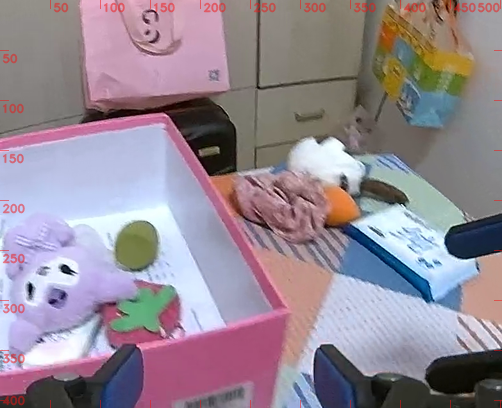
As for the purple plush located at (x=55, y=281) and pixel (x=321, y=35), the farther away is pixel (x=321, y=35).
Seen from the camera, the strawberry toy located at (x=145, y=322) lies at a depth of 33.8cm.
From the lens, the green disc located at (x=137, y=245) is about 42.5cm away.
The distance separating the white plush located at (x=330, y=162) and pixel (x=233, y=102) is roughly 82.7cm.
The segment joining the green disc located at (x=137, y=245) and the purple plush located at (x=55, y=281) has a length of 10.7cm.
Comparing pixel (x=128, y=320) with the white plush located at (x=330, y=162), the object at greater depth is the white plush located at (x=330, y=162).
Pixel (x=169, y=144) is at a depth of 46.4cm.
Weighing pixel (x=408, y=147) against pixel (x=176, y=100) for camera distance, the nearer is pixel (x=176, y=100).
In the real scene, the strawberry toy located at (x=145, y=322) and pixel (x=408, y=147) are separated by 110.8cm, point to point.
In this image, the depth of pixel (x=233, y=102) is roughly 130.0cm.
